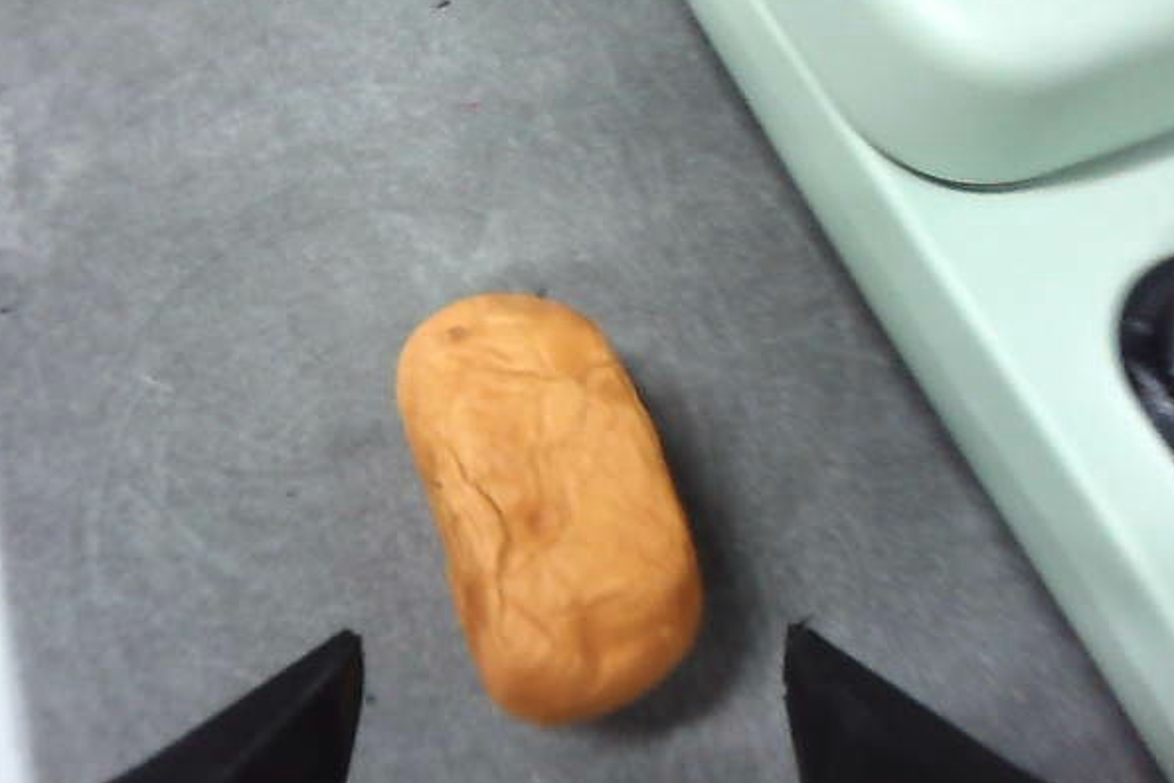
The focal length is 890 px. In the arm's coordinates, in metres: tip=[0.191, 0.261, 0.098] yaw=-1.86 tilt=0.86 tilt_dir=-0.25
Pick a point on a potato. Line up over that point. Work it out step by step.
Potato: pixel (570, 556)
Where the gripper would land: (583, 713)
Gap right in the image ≈ -0.002 m
Gap up in the image ≈ 0.025 m
Image right, in the arm's axes = (cos(yaw), sin(yaw)) = (cos(-1.86), sin(-1.86)) = (-0.285, -0.958)
Image up, in the arm's axes = (-sin(yaw), cos(yaw)) = (0.958, -0.285)
Move = gap right × image right + gap up × image up = -0.002 × (-0.285, -0.958) + 0.025 × (0.958, -0.285) = (0.025, -0.005) m
Goal = tip + move = (0.191, 0.261) + (0.025, -0.005) = (0.216, 0.256) m
Distance to move = √(0.025² + (-0.005)²) = 0.025 m
Lined up before moving (within 0.02 m)? 0.025 ≥ 0.02, so no
